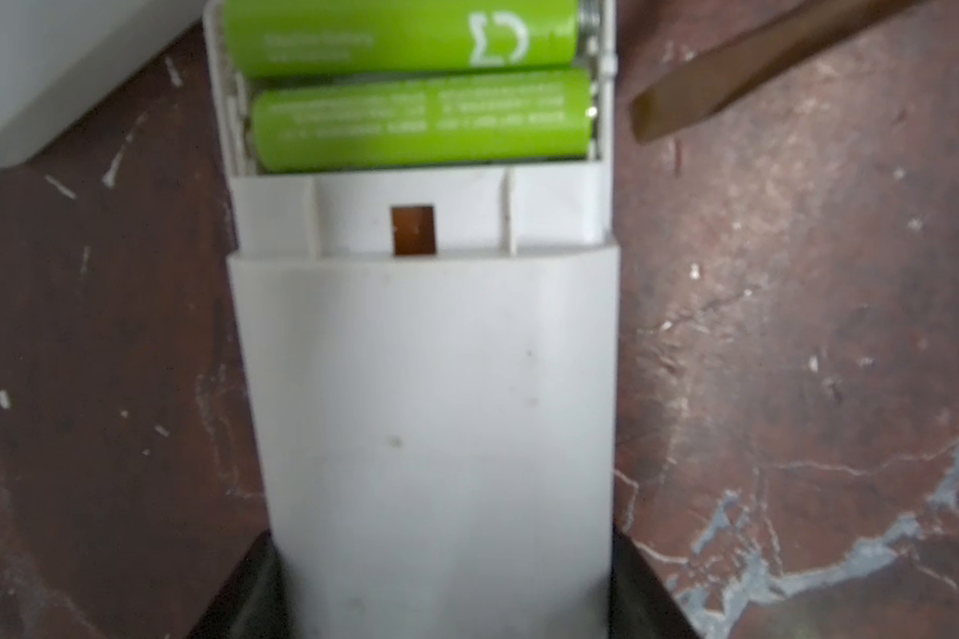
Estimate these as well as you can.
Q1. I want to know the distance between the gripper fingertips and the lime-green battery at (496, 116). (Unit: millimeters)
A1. 73 mm.

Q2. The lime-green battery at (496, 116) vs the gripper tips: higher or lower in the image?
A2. Higher.

